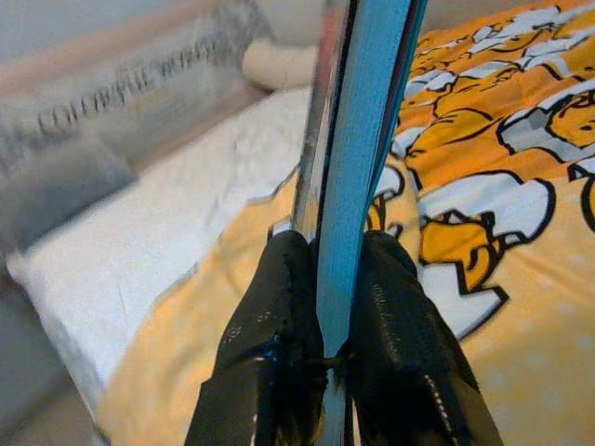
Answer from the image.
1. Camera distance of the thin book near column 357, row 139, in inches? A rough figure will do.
Depth: 3 inches.
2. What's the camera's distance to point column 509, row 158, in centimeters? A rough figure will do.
Maybe 38 centimeters.
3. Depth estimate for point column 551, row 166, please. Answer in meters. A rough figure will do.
Looks like 0.34 meters.
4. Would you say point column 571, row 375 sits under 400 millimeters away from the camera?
Yes
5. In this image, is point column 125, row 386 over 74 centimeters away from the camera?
No
